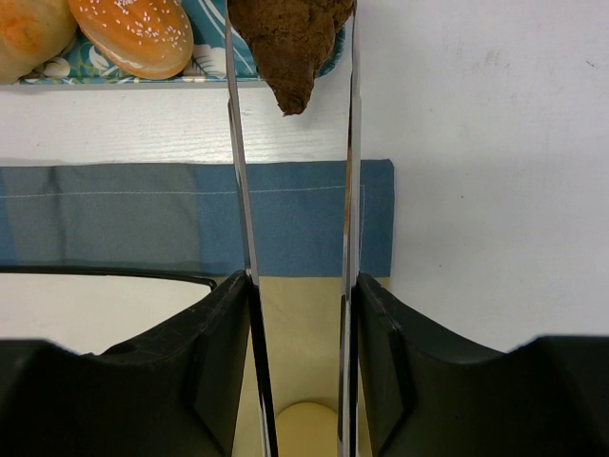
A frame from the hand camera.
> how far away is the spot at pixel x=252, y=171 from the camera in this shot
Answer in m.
Roughly 0.262 m from the viewpoint.
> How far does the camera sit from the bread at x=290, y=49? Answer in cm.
18.2 cm.
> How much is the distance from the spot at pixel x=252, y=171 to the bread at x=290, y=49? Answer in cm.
Around 9.8 cm.
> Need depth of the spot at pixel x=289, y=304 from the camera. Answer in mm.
Close to 271 mm.
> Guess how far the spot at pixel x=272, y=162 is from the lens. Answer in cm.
Depth: 26.2 cm.
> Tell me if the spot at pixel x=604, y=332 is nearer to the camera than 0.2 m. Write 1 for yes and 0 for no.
0
